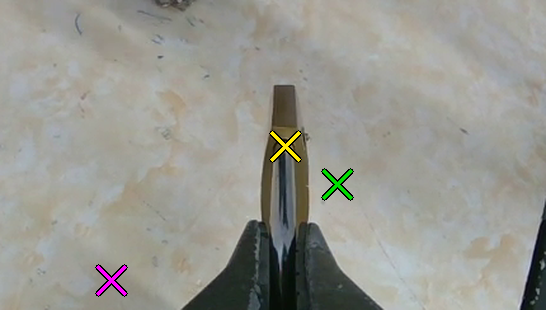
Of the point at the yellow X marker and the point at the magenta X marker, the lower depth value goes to the point at the yellow X marker.
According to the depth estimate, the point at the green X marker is 376 mm from the camera.
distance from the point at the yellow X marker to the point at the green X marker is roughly 201 mm
